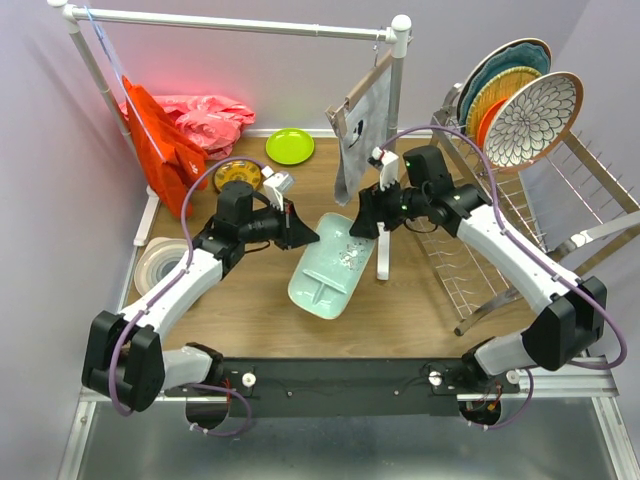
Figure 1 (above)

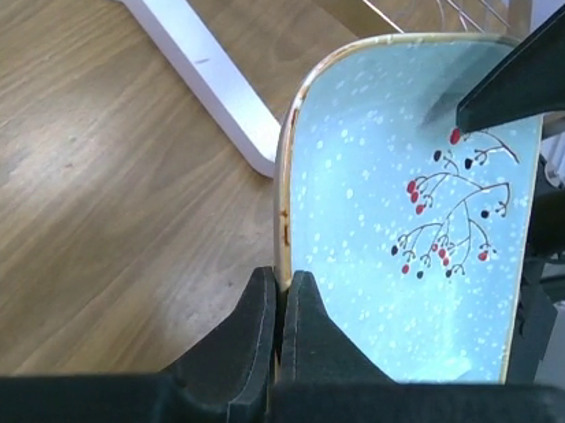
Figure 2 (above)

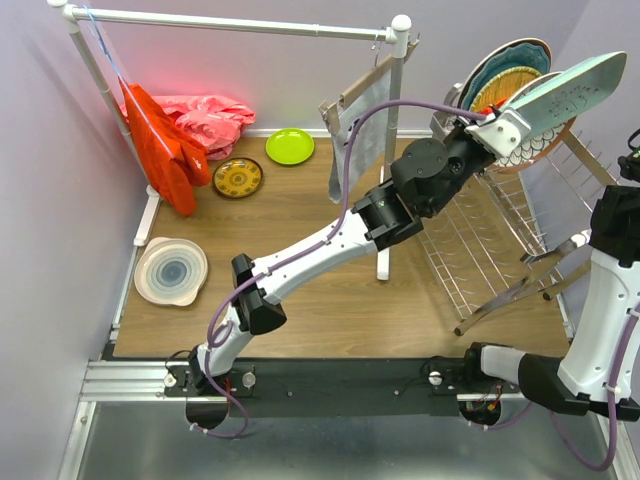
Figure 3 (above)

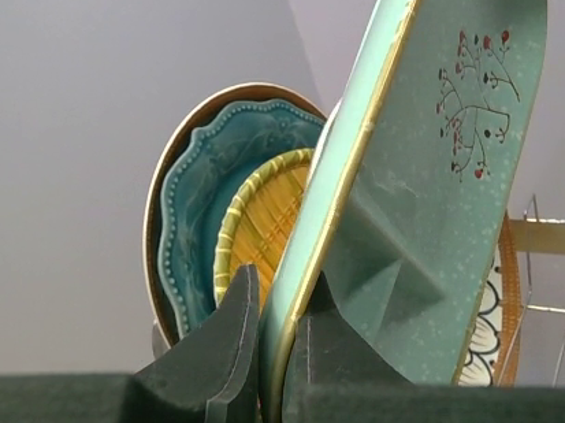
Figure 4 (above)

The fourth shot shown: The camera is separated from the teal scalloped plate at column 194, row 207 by 28.7 cm.
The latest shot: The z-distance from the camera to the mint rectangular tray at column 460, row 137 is 21.5 cm.
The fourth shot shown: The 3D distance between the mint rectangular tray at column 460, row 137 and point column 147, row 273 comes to 15.9 cm.
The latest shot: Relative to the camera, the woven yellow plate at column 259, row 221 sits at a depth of 30.8 cm.
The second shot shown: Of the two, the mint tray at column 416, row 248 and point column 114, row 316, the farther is point column 114, row 316.
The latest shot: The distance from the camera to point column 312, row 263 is 11.0 cm.
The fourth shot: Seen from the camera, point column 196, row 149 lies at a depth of 28.9 cm.
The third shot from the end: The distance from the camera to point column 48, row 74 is 32.2 cm.
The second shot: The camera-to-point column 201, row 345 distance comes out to 9.2 cm.
